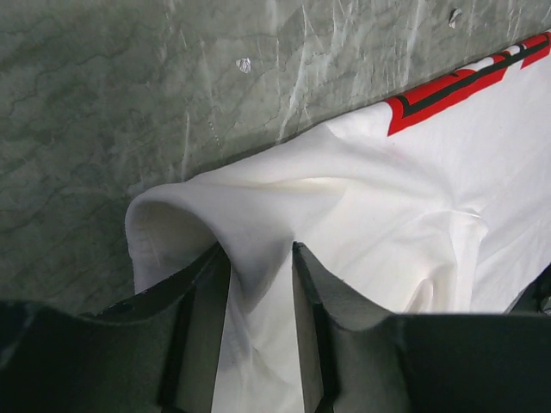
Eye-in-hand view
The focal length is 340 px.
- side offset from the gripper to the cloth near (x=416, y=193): 11 centimetres right
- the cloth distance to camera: 24 centimetres
